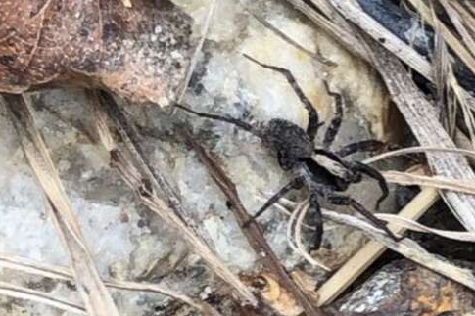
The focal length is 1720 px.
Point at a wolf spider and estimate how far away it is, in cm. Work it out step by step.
Location: (308, 157)
Edge pixels: (249, 60), (352, 203)
Apparent size = sqrt((352 - 249)^2 + (203 - 60)^2) = 176 px
True size ≈ 2.1 cm
Distance = focal length * true size / apparent size = 1720 * 2.1 / 176 = 20.5 cm
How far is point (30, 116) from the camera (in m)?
0.200
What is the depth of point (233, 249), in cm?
20.4
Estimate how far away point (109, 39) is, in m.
0.195
